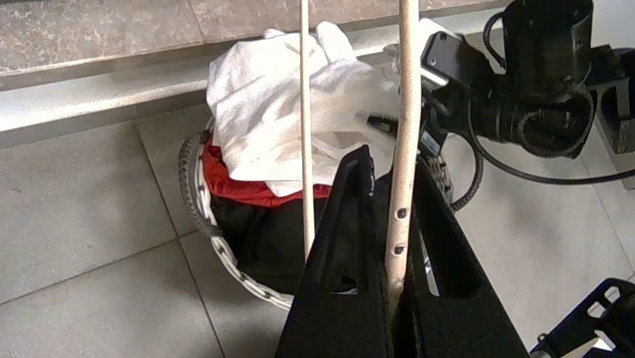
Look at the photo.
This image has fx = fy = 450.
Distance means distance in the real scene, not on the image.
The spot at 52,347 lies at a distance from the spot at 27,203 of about 24.2 cm.
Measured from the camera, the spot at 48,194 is 79.5 cm away.
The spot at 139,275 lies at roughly 82.1 cm from the camera.
